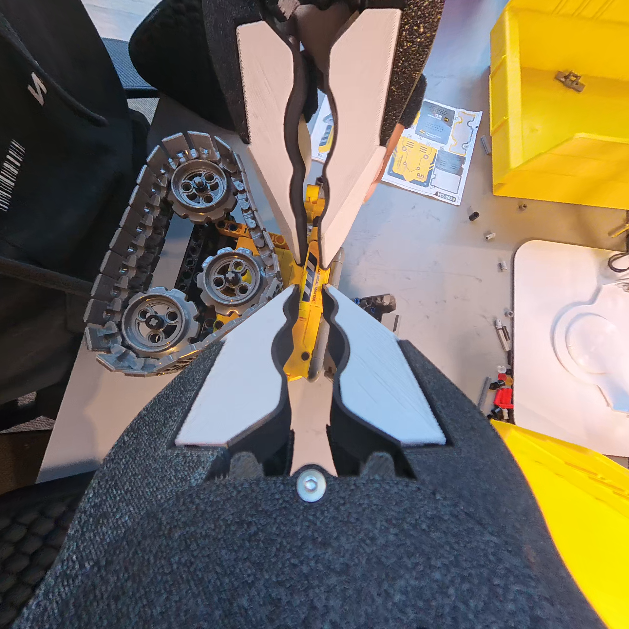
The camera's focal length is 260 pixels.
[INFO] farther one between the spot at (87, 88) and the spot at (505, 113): spot at (505, 113)
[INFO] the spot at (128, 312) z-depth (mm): 133
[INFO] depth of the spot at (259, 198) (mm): 297
